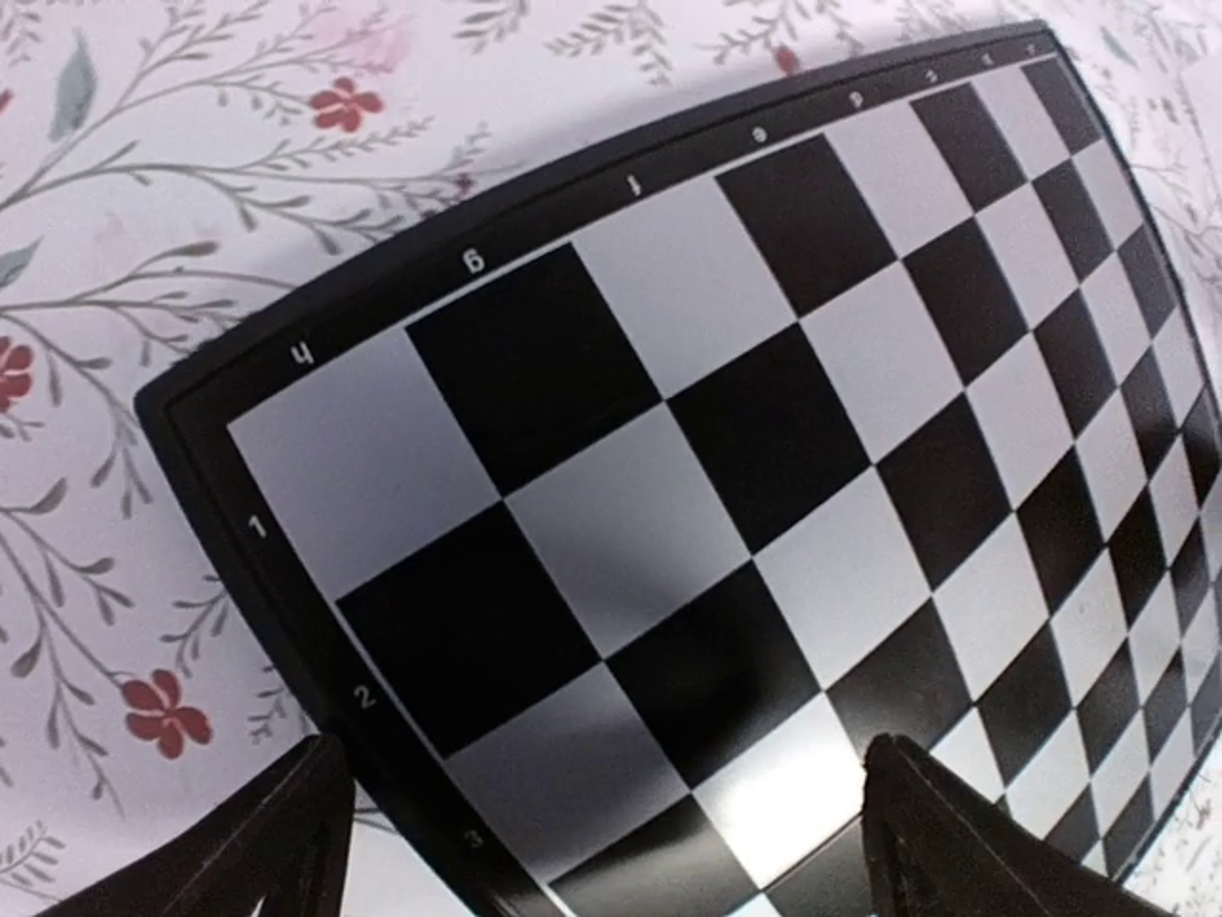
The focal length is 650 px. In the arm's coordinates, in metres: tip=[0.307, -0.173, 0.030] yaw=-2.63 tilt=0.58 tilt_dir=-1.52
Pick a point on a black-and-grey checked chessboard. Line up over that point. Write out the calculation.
Black-and-grey checked chessboard: at (816, 457)
Where the gripper would land: (589, 753)
Gap right in the picture ≈ 0.045 m
Gap up in the picture ≈ 0.051 m
Picture right, in the arm's axes = (cos(yaw), sin(yaw)) = (cos(-2.63), sin(-2.63)) = (-0.872, -0.490)
Picture up, in the arm's axes = (-sin(yaw), cos(yaw)) = (0.490, -0.872)
Move = gap right · picture right + gap up · picture up = 0.045 · (-0.872, -0.490) + 0.051 · (0.490, -0.872) = (-0.014, -0.067) m
Goal = tip + move = (0.307, -0.173) + (-0.014, -0.067) = (0.293, -0.240) m
Distance to move = √((-0.014)² + (-0.067)²) = 0.068 m
Lined up before moving (within 0.02 m)? 0.068 ≥ 0.02, so no
